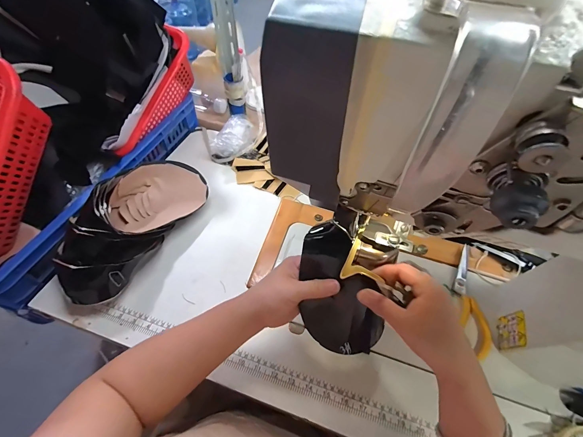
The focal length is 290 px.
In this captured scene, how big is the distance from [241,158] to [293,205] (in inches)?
7.22

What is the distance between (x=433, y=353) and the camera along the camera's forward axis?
0.284 m

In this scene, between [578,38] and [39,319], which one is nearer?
[578,38]

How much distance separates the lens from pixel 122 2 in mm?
520

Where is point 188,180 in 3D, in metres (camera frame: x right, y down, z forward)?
(-0.204, -0.074, 0.562)

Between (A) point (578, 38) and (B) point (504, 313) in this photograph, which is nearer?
(A) point (578, 38)

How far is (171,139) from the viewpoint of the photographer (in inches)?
28.17

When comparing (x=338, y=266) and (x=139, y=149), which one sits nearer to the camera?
(x=338, y=266)

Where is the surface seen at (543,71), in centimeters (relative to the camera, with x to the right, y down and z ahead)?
(10.3, -6.0, 11.6)

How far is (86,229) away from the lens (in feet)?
1.466

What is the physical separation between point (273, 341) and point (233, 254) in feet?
0.548

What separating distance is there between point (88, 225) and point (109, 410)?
0.278 m

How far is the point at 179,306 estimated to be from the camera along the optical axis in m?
0.461

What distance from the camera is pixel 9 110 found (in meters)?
0.380

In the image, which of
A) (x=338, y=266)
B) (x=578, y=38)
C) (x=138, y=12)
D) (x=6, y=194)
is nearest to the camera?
(x=578, y=38)

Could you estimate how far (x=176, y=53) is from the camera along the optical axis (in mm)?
617

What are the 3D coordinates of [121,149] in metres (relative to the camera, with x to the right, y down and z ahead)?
(-0.349, -0.140, 0.578)

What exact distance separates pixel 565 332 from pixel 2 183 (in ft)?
2.544

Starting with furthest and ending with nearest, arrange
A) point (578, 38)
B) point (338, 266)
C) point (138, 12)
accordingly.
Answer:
point (138, 12) > point (338, 266) > point (578, 38)

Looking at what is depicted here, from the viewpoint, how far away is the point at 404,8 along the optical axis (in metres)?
0.126

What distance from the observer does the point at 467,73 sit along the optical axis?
0.394 ft

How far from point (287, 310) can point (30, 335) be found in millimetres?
1194

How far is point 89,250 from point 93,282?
0.051 m
